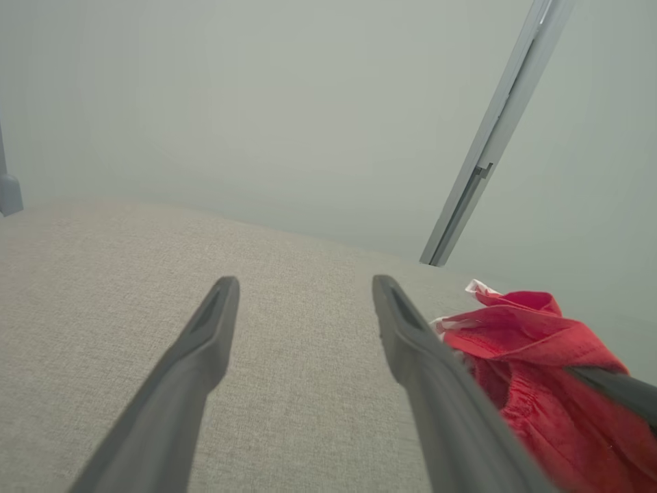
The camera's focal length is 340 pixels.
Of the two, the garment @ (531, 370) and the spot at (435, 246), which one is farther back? Comparing how far the garment @ (531, 370) and the spot at (435, 246) are from the camera, the farther is the spot at (435, 246).
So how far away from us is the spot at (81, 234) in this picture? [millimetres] In this image, the depth of the spot at (81, 234) is roughly 339mm.
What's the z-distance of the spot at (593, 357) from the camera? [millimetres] The spot at (593, 357) has a depth from the camera of 206mm.
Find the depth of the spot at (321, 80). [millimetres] Along the camera's viewing axis, the spot at (321, 80) is 652mm out.
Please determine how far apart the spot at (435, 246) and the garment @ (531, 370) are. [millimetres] Measured in 3D, the distance from the spot at (435, 246) to the garment @ (531, 370) is 614mm.
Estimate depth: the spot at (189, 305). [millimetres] The depth of the spot at (189, 305) is 275mm.
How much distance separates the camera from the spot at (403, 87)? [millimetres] The spot at (403, 87) appears at a camera distance of 666mm.
